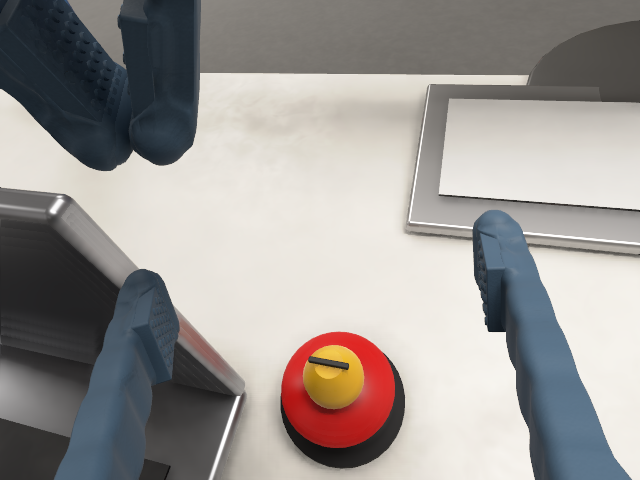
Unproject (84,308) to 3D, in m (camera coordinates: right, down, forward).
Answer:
(-0.136, 0.040, 0.243)

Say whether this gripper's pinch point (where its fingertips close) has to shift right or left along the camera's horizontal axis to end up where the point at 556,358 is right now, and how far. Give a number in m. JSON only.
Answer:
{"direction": "right", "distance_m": 0.054}

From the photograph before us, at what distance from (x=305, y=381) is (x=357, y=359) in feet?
0.132

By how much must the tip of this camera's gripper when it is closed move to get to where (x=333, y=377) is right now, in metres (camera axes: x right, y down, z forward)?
(0.009, 0.077, 0.104)

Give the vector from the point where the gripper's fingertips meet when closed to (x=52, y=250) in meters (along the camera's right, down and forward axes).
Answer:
(-0.115, -0.009, 0.005)

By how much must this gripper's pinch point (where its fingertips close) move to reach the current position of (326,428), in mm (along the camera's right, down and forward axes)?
(5, 120, 123)

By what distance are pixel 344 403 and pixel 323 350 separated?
1.53 inches

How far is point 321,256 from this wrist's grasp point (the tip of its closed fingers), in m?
0.268

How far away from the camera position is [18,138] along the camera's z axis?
657 mm

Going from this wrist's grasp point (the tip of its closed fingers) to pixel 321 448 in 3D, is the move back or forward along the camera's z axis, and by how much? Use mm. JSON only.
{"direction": "forward", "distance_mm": 147}

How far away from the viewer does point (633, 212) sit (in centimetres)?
40.2

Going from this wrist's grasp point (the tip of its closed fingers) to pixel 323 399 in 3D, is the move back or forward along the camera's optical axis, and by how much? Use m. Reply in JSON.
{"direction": "forward", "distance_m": 0.113}

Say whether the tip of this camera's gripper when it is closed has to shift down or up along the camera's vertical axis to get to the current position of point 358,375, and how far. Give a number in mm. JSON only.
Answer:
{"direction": "down", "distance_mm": 81}

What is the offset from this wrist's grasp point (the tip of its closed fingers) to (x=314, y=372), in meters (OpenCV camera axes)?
(-0.003, 0.076, 0.109)

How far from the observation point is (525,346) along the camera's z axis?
10.1cm

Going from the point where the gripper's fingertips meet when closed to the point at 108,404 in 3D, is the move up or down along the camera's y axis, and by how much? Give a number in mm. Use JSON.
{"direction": "down", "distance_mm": 28}

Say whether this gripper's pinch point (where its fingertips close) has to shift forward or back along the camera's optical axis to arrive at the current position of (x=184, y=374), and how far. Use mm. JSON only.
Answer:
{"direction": "forward", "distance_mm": 151}

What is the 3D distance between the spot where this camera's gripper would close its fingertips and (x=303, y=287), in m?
0.252

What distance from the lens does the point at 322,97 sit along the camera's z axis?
1.976 ft

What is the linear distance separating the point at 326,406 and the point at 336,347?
4.1 cm
